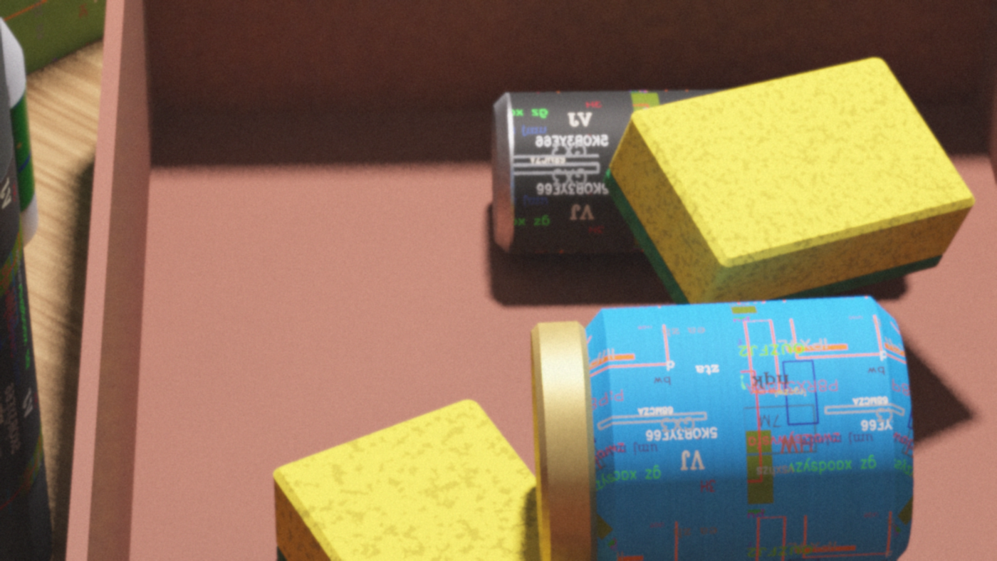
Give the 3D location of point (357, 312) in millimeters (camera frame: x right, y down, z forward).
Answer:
(-46, 11, 1080)

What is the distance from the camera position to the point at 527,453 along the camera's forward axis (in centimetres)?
103.2

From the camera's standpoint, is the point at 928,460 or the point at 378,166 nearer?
the point at 928,460

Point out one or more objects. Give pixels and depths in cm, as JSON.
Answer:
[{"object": "jar", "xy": [723, 433], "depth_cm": 88.9}]

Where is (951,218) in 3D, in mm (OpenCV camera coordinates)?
(140, -19, 1022)

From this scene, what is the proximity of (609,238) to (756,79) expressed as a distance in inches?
4.28

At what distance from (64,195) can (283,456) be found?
15.2 centimetres

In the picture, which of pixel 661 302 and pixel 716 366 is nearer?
pixel 716 366

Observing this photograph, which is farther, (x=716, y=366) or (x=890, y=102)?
(x=890, y=102)

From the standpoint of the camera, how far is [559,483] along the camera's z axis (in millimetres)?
892

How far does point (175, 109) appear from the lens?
115.3 centimetres

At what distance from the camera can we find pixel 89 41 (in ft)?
3.897

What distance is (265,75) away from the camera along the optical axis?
3.756 feet

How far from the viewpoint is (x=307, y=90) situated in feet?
3.773

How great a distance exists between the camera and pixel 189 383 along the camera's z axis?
105.3 centimetres

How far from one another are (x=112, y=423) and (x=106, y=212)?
6.0cm

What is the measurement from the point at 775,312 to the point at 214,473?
0.204 meters

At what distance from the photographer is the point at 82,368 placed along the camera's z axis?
2.909ft
